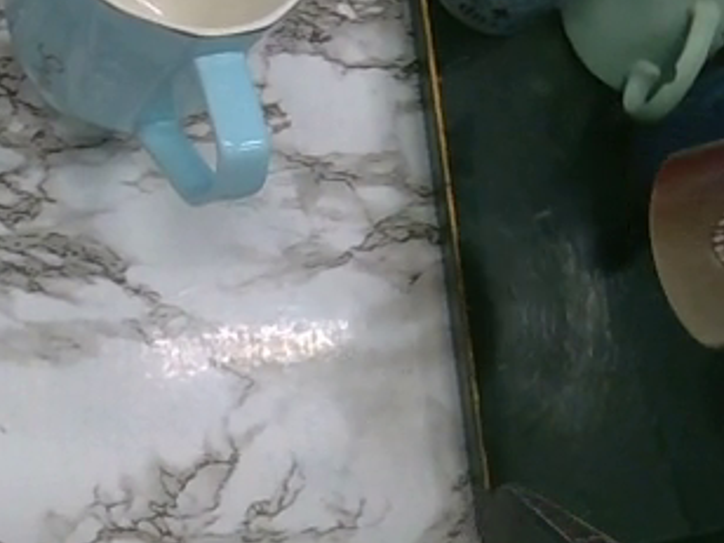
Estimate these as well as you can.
Question: If I drew a straight line from point column 240, row 287 to point column 577, row 247, how long would it be?
A. 244 mm B. 156 mm
Answer: B.

Question: How far do you reckon point column 250, row 377 is from point column 370, row 132?
A. 53 mm B. 244 mm C. 522 mm D. 114 mm
Answer: D.

Question: For this image, determine the depth of point column 440, row 19.
A. 227 mm B. 126 mm C. 409 mm D. 70 mm
Answer: C.

Question: Give me the range from the camera to point column 320, row 485.
A. 348 mm B. 536 mm C. 828 mm D. 1277 mm
Answer: A.

Question: I want to know how far point column 250, row 377 is from the camera.
A. 343 mm B. 168 mm
Answer: A.

Question: In terms of depth, which comes first from the camera: point column 231, row 367 or point column 577, row 247?
A. point column 231, row 367 B. point column 577, row 247
Answer: A.

